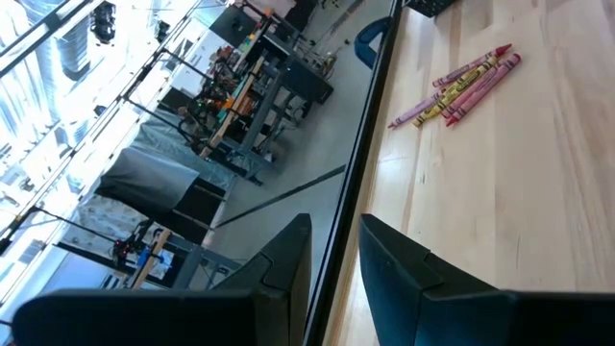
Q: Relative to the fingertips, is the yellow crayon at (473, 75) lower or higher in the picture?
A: higher
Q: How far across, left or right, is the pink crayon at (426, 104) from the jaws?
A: right: 5.4 inches
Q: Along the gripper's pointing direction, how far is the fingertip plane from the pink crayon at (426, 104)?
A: around 12.2 inches
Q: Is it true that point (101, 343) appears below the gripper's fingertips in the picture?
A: yes
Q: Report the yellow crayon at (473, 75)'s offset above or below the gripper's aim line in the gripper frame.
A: up: 1.7 inches
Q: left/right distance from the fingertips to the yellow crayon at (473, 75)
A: right: 6.8 inches
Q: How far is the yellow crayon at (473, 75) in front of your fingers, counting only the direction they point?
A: around 10.5 inches
